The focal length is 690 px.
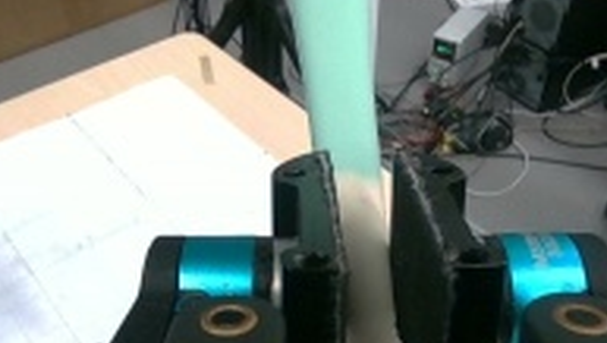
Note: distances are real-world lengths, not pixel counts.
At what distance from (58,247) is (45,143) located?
0.16 metres

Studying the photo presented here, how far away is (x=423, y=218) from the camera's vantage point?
0.298ft

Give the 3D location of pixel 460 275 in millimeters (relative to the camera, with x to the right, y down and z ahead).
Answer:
(18, 12, 78)

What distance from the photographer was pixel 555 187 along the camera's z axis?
166.8 cm

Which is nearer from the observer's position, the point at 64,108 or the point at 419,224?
the point at 419,224

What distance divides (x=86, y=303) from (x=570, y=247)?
537 millimetres

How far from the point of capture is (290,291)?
7.8 centimetres

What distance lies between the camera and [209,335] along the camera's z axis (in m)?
0.07

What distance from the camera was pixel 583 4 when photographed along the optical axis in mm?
1654

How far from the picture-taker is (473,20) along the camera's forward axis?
6.427 feet

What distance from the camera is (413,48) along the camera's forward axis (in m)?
2.12

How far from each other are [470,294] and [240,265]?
0.03 metres

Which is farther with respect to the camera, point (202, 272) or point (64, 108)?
point (64, 108)

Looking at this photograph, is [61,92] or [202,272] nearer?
[202,272]

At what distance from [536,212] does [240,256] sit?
5.318 feet

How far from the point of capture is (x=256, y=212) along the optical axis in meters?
0.65

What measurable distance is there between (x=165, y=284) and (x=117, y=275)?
0.53 meters

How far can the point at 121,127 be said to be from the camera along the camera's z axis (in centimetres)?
74.7

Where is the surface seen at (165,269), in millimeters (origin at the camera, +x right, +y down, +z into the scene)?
(-17, 12, 84)

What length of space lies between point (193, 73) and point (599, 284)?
0.79m

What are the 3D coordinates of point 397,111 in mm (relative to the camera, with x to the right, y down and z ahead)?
(256, -162, 1873)
